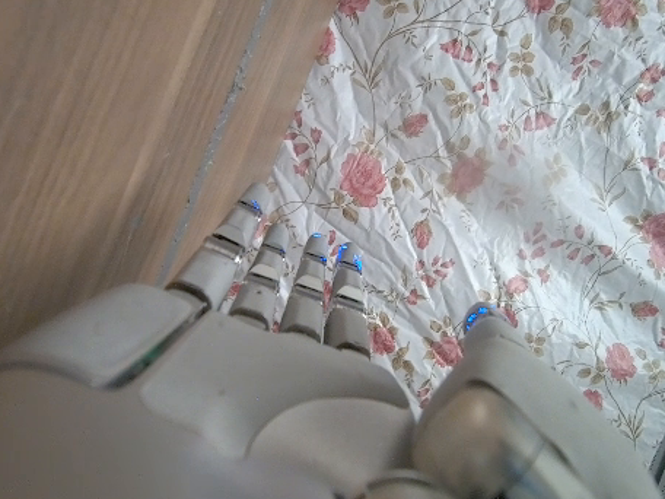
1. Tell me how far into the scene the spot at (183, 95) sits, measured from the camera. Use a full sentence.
The camera sees the spot at (183, 95) at a depth of 0.193 meters.
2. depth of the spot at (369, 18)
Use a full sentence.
The photo places the spot at (369, 18) at a depth of 0.522 meters.
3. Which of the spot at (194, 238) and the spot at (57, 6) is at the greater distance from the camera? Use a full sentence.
Comparing how far the spot at (194, 238) and the spot at (57, 6) are from the camera, the farther is the spot at (194, 238).
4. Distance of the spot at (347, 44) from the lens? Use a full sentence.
Along the camera's viewing axis, the spot at (347, 44) is 0.527 meters out.
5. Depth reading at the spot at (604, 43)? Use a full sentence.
The camera sees the spot at (604, 43) at a depth of 0.520 meters.
